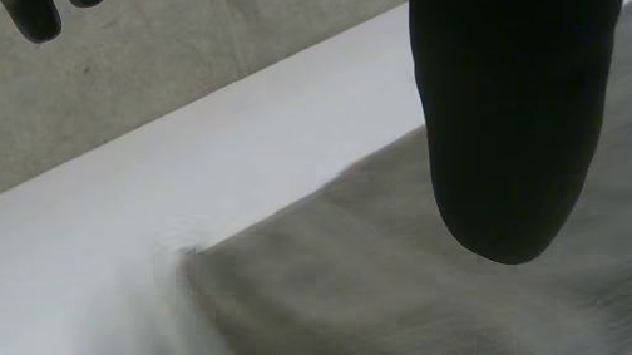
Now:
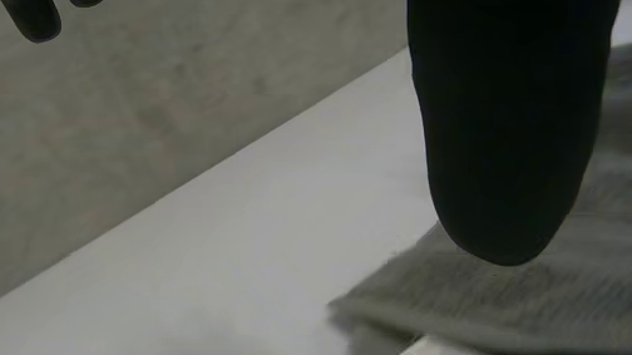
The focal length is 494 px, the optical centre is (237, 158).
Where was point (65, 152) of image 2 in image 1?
[155, 23]
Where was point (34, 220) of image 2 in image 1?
[122, 85]
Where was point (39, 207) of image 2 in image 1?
[128, 73]
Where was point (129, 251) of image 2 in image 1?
[211, 120]
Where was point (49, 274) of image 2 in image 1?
[133, 136]
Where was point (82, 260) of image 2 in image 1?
[164, 126]
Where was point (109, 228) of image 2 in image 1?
[189, 103]
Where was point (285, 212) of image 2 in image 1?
[368, 93]
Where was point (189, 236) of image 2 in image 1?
[270, 110]
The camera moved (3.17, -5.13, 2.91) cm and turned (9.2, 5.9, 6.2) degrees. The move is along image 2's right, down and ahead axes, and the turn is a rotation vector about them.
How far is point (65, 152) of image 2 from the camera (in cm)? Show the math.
In image 1: (155, 23)
Lens distortion: small
Without the rotation = (155, 23) rotated by (-9.2, -5.9, -6.2) degrees = (95, 115)
Shift in y = 115 - 152 = -37 px
Pixels from centre = 115 - 158 = -43 px
Depth = (focal length · move down - pixels from centre · move ahead) / shift = (494 · (-5.13) - (-43) · 2.91) / (-37) = (-2534.22 - (-125.13)) / (-37) = -2409.09 / (-37) = 65.1 cm
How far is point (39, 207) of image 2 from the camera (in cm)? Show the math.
In image 1: (128, 73)
Lens distortion: small
Without the rotation = (128, 73) rotated by (-9.2, -5.9, -6.2) degrees = (71, 167)
Shift in y = 167 - 207 = -40 px
Pixels from centre = 167 - 158 = 9 px
Depth = (focal length · move down - pixels from centre · move ahead) / shift = (494 · (-5.13) - 9 · 2.91) / (-40) = (-2534.22 - 26.19) / (-40) = -2560.41 / (-40) = 64.0 cm
